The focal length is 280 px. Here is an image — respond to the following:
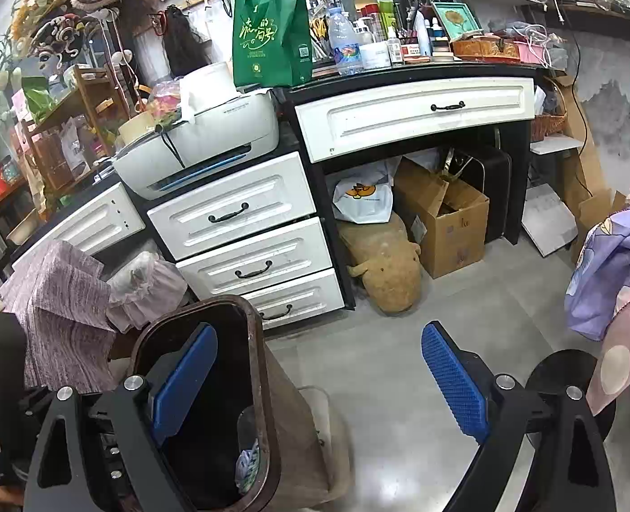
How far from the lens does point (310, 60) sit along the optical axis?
0.605 m

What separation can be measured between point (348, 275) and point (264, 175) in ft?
1.360

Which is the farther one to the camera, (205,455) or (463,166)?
(463,166)

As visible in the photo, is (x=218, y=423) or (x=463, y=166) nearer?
(x=218, y=423)

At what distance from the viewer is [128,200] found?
0.601 m

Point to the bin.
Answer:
(270,392)

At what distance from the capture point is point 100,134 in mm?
707

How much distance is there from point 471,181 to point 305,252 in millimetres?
682

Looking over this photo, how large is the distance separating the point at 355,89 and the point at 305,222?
36.4 cm

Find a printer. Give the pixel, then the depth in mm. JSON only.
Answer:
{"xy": [202, 145], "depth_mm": 536}

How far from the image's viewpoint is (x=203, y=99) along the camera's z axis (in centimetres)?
47.9

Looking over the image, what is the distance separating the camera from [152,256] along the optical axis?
712 mm

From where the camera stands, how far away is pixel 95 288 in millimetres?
351

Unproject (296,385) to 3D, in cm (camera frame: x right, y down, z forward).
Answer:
(-5.9, 41.0, 80.8)

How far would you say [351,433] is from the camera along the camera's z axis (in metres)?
0.644

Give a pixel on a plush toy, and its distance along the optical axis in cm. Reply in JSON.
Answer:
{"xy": [387, 267], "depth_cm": 82.5}

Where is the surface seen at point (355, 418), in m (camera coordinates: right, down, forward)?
(0.111, 0.458, 0.679)

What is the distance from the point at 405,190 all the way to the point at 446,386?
946 mm

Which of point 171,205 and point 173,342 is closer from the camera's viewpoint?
point 173,342

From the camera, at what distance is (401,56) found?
62.9cm
